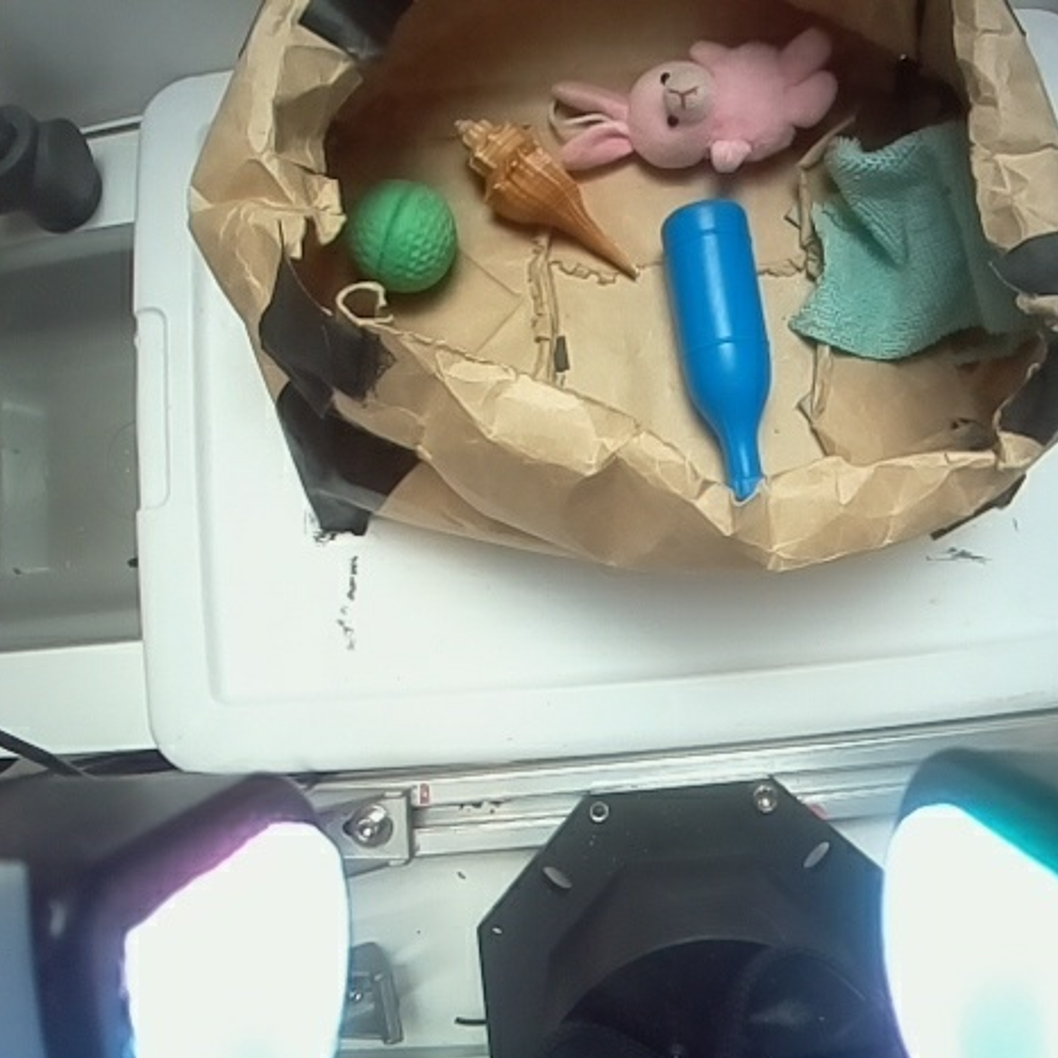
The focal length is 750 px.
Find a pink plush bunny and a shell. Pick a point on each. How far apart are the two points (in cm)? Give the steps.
Pink plush bunny: at (727, 107), depth ~ 27.4 cm
Shell: at (530, 191), depth ~ 27.8 cm
Offset in the image plane ~ 8.1 cm
Depth offset = 27.8 - 27.4 = 0.4 cm
Straight-line distance = sqrt(offset in the image plane**2 + depth offset**2) = sqrt(8.1**2 + 0.4**2) = 8.1 cm
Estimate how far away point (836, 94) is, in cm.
27.9
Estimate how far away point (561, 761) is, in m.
0.29
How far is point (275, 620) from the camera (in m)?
0.29
